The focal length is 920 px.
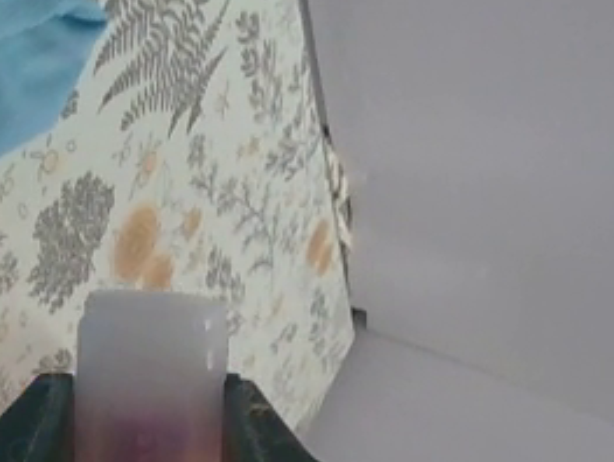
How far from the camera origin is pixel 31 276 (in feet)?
1.197

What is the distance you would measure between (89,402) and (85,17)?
17.8 cm

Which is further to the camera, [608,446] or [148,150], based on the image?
[608,446]

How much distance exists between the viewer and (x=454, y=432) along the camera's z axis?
93.7 cm

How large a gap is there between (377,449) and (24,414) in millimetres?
846

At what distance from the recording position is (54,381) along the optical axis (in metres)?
0.135

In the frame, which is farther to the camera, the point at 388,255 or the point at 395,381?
the point at 395,381

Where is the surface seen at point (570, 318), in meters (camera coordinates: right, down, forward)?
(0.212, 0.073, 0.790)

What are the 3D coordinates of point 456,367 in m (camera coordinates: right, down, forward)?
(0.150, 0.141, 0.969)

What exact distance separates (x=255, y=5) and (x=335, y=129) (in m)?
0.230

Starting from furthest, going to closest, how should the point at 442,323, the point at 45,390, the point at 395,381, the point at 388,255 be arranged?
the point at 395,381
the point at 442,323
the point at 388,255
the point at 45,390

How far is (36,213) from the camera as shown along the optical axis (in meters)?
0.355

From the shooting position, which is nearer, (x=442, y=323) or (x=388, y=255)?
(x=388, y=255)

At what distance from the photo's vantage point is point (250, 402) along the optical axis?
128mm

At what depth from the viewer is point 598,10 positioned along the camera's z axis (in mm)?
504

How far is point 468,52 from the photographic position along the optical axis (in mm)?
575

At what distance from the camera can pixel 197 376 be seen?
0.140m

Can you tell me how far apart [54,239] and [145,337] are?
248 millimetres

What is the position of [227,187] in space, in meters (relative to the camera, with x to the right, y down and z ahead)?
(-0.046, -0.024, 0.525)

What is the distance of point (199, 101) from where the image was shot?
1.504 ft

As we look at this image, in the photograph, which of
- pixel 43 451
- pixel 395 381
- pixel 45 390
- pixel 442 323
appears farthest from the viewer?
pixel 395 381

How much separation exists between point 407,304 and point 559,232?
0.232 m

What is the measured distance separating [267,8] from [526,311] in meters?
0.421
